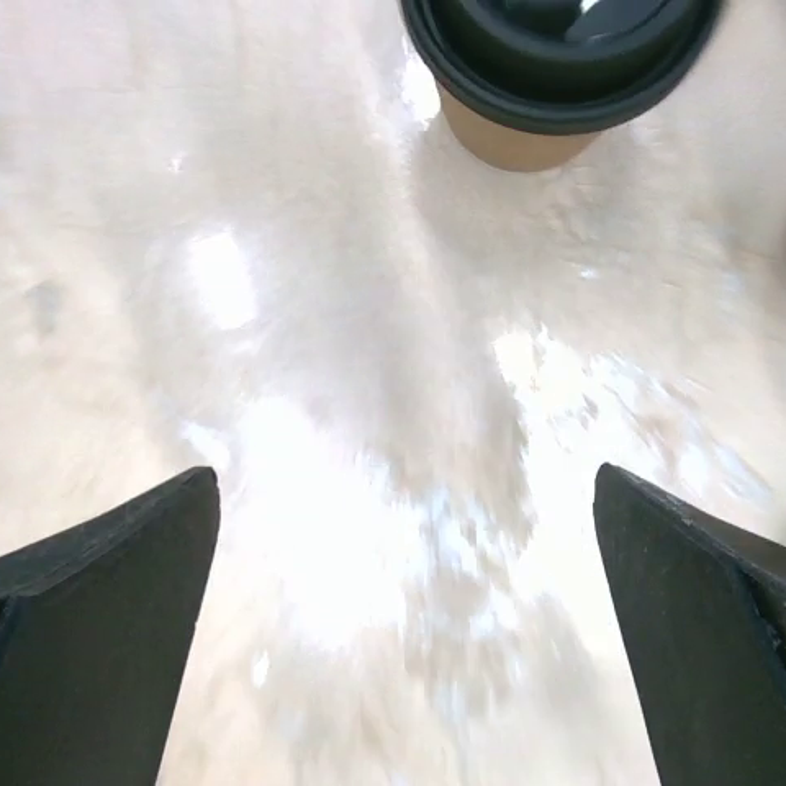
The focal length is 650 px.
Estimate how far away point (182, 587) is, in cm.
12.4
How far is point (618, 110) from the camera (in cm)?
16.8
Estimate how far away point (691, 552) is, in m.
0.097
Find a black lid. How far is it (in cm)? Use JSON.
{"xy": [546, 66], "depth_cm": 15.9}
